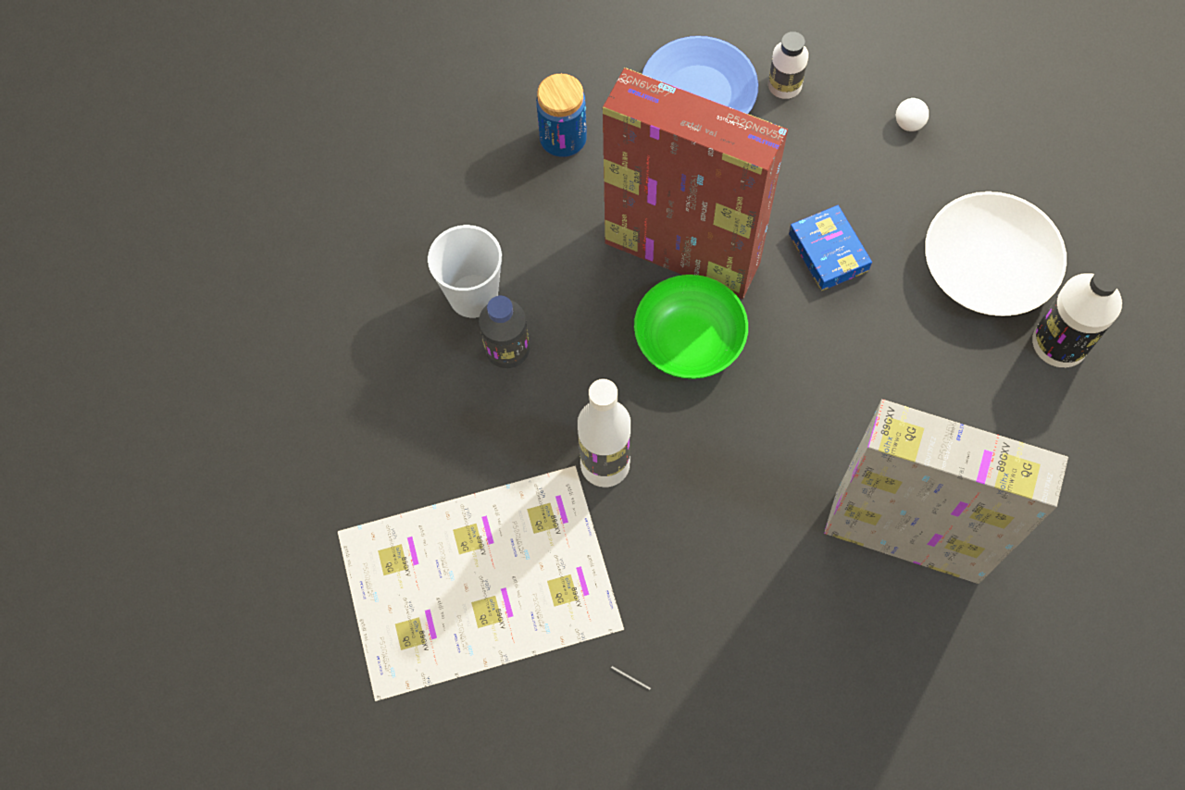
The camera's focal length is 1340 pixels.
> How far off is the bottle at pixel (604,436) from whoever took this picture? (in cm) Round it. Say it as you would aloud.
One hundred forty-eight centimetres
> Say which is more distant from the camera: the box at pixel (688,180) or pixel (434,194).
Pixel (434,194)
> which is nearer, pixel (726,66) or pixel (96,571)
Pixel (96,571)
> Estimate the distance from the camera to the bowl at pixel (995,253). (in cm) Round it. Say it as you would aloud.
One hundred seventy-three centimetres
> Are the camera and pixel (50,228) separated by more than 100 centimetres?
Yep
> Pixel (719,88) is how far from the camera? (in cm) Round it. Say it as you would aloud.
One hundred eighty-three centimetres
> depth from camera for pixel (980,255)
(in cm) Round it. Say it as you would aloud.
One hundred seventy-three centimetres
